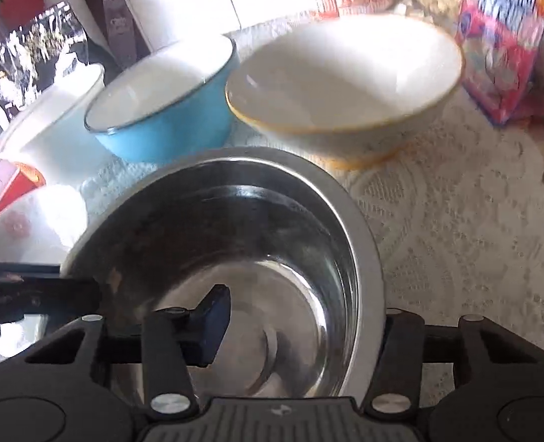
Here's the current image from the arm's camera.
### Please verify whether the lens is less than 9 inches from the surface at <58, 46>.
No

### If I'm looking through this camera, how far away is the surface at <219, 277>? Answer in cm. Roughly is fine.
18 centimeters

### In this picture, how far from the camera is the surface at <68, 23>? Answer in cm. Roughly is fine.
39 centimeters

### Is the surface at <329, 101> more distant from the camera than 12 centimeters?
Yes

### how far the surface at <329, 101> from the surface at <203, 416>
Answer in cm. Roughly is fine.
26 centimeters

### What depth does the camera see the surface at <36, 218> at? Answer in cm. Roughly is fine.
30 centimeters

